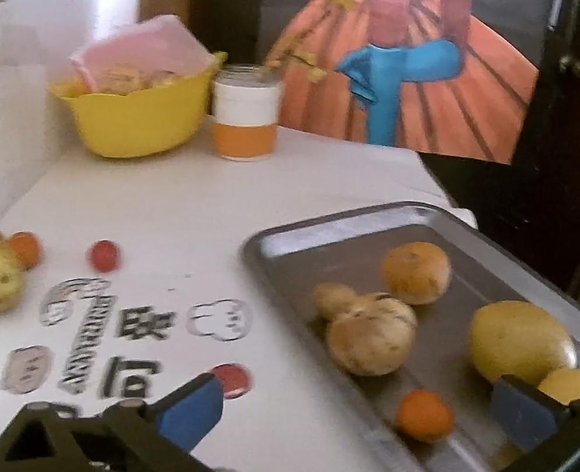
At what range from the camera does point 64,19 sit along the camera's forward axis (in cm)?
45.2

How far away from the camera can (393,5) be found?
74.2cm

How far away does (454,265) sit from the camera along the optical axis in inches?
13.60

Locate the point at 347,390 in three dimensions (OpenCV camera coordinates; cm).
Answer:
(2.9, 8.1, 21.5)

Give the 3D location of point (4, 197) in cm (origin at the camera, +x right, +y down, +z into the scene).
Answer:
(-30.4, -4.6, 38.2)

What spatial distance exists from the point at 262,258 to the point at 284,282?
31 mm

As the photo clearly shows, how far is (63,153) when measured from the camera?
20.14 inches

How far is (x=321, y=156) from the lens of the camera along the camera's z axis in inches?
21.81

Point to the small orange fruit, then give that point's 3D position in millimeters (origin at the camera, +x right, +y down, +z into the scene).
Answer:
(424, 414), at (63, 86, 188)

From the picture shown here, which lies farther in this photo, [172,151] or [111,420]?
[172,151]

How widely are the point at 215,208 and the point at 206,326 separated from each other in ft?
0.537

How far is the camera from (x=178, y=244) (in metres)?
0.353

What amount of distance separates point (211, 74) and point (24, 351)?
369 millimetres

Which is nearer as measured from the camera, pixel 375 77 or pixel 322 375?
pixel 322 375

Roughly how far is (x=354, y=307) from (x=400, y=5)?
0.725 meters

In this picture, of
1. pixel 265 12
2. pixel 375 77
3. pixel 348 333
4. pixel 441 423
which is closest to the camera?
pixel 441 423

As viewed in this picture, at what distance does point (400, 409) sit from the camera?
19.6cm

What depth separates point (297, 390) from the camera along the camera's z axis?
231mm
